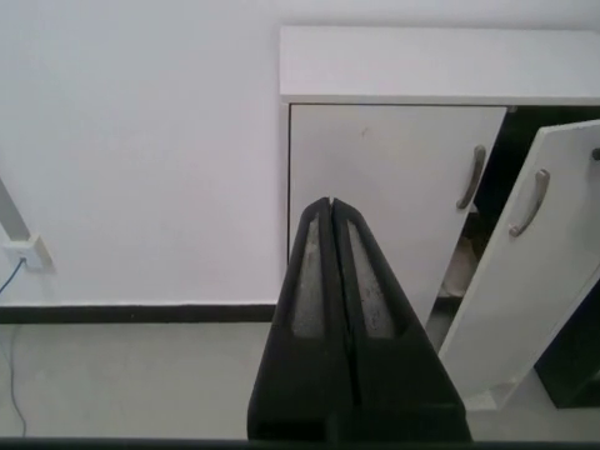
[INFO] the cabinet at (463,63) distance from viewpoint: 0.433 m.
[INFO] depth margin pixel (155,118) over pixel (511,55): 0.155 m.
[INFO] distance from camera to pixel (135,188): 0.692 m.
[INFO] pixel (204,301) distance from lens: 0.894 m.
